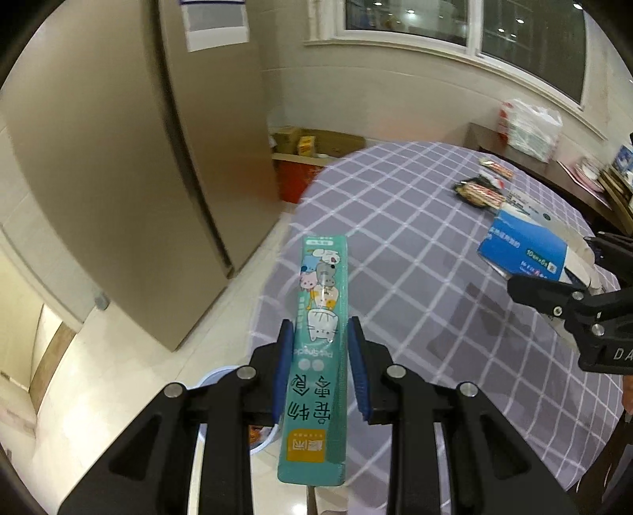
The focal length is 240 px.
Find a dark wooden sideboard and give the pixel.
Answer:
(526,158)

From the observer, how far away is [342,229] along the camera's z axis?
0.759ft

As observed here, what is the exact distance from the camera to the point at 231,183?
85.3 centimetres

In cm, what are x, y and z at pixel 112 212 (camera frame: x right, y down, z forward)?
(-52.7, -13.3, 44.8)

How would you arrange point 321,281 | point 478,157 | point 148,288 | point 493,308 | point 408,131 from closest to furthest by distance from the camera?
point 321,281
point 493,308
point 478,157
point 148,288
point 408,131

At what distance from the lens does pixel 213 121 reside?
2.126 feet

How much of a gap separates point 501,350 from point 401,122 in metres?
1.180

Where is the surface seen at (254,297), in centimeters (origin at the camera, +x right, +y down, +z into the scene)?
(-27.2, 14.3, 100.7)

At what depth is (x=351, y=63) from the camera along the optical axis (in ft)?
2.861

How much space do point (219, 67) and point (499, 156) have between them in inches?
37.21

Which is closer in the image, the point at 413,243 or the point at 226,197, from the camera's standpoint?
the point at 413,243

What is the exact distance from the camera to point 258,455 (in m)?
0.596

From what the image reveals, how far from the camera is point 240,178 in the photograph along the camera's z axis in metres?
0.893

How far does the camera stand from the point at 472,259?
20.3 cm

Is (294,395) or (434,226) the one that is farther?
(434,226)

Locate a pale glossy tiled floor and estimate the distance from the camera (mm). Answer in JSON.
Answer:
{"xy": [131, 356], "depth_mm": 798}

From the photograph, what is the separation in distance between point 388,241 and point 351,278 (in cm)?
5.7

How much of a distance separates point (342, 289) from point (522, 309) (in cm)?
17.8

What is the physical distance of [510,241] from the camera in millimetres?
112
